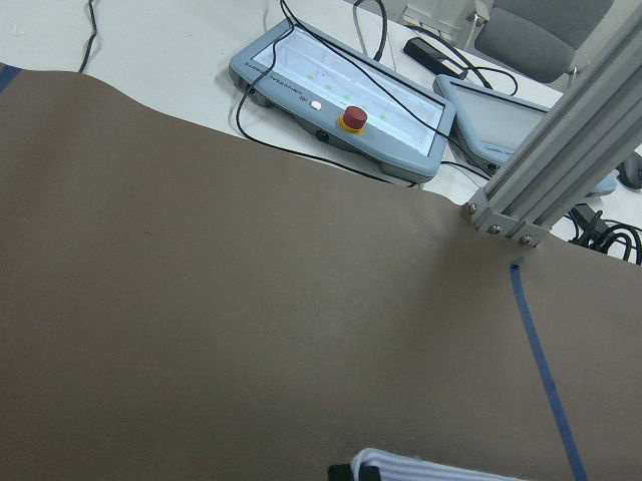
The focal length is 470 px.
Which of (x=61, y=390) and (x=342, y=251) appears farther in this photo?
(x=342, y=251)

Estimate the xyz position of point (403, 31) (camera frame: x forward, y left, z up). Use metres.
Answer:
(0.961, -0.169, 0.437)

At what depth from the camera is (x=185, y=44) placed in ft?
2.03

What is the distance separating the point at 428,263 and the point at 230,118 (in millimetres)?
319

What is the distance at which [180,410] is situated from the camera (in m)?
0.22

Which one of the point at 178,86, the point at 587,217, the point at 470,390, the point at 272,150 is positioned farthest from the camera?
the point at 587,217

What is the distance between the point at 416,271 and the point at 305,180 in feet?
0.36

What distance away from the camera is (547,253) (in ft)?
1.39

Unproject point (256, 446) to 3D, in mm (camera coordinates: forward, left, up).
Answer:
(221, 31, -96)

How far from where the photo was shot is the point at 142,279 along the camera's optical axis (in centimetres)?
25.4

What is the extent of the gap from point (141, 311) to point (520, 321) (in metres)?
0.27

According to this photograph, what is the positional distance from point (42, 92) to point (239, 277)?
0.621ft

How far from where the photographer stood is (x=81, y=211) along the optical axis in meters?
0.27

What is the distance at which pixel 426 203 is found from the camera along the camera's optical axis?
398 millimetres

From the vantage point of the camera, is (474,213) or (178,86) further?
(178,86)

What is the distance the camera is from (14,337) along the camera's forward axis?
21.1cm

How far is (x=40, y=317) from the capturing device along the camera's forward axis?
222 millimetres

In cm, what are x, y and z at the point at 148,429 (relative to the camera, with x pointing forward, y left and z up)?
(20.8, 7.7, -8.3)

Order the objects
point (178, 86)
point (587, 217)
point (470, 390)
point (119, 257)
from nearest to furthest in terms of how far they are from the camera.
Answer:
point (119, 257) → point (470, 390) → point (178, 86) → point (587, 217)

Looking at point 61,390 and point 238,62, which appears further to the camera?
point 238,62

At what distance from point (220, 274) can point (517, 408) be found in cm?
20.4

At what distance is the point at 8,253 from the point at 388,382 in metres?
0.21

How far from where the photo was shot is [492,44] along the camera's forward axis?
6.624ft
